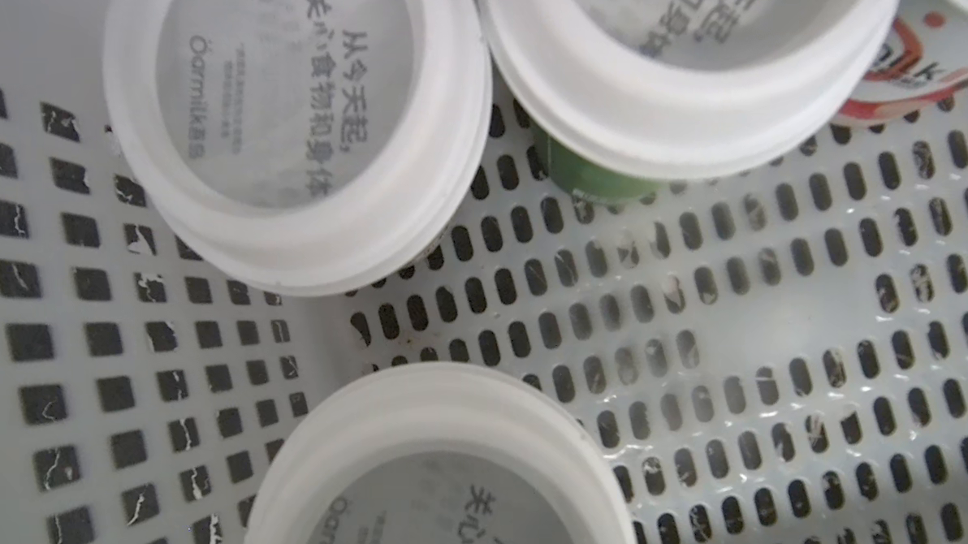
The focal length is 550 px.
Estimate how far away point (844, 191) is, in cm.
15.7
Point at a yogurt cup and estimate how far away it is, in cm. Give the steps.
Position in the image: (301, 76)
Edges: (105, 85), (490, 85)
Size in pixels = 490 - 105 = 385 px
Real size ≈ 6.6 cm
Depth = focal length * real size / size in pixels = 550 * 6.6 / 385 = 9.4 cm
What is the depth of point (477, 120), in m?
0.097
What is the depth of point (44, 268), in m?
0.095
